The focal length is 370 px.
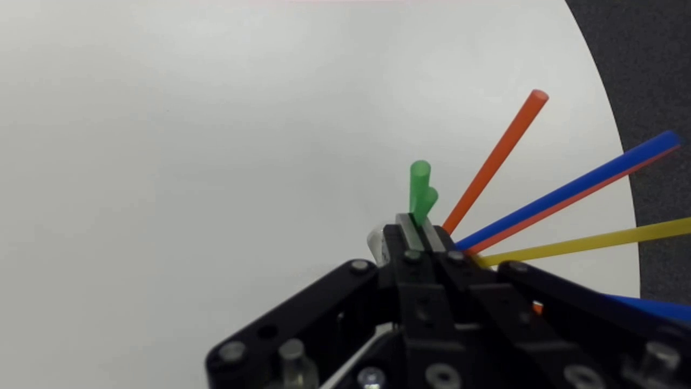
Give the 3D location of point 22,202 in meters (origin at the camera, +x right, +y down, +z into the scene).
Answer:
(-0.258, 0.007, 0.300)

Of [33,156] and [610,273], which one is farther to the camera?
[610,273]

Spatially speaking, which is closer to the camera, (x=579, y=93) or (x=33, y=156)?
(x=33, y=156)

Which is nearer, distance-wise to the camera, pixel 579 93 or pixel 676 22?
pixel 579 93

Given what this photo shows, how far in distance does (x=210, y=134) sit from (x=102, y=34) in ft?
0.43

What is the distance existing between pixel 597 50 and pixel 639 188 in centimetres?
59.7

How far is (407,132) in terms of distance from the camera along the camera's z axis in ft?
1.33

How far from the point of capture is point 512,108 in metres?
0.45

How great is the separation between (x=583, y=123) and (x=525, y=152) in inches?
4.05

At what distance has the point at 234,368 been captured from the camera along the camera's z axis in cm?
8.1

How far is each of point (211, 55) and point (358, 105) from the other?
155 mm

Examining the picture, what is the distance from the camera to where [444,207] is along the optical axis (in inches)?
15.78

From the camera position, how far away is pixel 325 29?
0.40 meters

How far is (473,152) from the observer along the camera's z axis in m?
0.42

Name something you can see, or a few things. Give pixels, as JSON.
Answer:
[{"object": "orange straw", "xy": [491, 163]}]

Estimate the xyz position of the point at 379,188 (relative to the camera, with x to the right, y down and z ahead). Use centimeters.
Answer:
(4.1, -0.6, 38.5)

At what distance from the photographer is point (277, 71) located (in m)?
0.38

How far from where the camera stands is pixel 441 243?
14.3cm
